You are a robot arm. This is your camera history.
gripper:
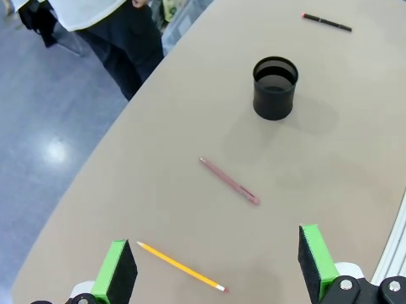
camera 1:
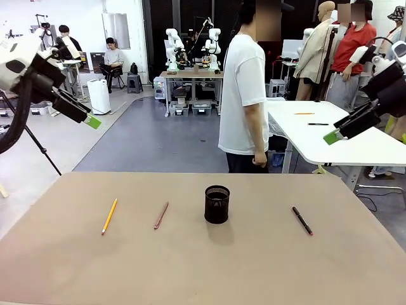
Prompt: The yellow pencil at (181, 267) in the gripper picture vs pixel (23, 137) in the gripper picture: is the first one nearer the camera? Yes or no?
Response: Yes.

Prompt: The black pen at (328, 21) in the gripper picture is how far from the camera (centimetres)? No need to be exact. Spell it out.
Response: Sixty-eight centimetres.

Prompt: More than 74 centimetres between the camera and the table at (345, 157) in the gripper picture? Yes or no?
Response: No.

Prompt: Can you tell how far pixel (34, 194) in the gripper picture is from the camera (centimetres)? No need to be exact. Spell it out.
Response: One hundred seventy-one centimetres.

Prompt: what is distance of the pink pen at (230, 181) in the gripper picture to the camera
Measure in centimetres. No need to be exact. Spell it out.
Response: Fifty-six centimetres.

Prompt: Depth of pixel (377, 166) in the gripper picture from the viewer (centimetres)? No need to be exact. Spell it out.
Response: Fifty-three centimetres.

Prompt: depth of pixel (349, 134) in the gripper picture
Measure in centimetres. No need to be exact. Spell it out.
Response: Fifty-six centimetres.

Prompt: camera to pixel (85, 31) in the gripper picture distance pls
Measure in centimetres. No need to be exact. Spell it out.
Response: One hundred eighteen centimetres.

